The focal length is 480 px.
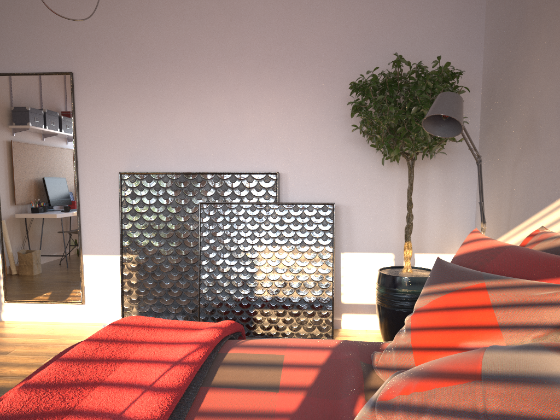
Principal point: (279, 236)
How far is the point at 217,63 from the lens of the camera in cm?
370

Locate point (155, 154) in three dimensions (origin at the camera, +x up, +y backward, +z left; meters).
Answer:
(0.65, -3.82, 0.99)

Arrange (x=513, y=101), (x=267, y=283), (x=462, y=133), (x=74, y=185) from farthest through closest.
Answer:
(x=74, y=185) > (x=267, y=283) > (x=513, y=101) > (x=462, y=133)

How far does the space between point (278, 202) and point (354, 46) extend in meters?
1.29

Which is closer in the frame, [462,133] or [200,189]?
[462,133]

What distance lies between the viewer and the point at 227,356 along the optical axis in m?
1.76

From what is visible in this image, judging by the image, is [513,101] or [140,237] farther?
[140,237]

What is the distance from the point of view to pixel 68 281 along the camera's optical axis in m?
3.99

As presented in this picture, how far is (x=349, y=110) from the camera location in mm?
3661

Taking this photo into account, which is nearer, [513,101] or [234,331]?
[234,331]

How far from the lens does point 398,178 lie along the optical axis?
145 inches

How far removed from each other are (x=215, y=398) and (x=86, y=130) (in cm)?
304

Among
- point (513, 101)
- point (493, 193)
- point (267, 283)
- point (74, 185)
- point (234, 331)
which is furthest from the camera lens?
point (74, 185)

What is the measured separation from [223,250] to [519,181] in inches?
81.0

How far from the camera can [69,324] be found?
3.98 m

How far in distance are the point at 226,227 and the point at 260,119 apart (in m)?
0.87

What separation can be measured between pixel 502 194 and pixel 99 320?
3.21 metres

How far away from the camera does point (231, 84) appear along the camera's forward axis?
3.71 metres

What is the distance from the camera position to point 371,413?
1.05 m

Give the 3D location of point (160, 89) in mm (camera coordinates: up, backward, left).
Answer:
(1137, -3755, 926)

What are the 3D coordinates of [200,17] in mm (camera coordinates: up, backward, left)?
(1656, -3664, 602)

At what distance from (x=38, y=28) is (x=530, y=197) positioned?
3731 mm

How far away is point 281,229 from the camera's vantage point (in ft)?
11.9
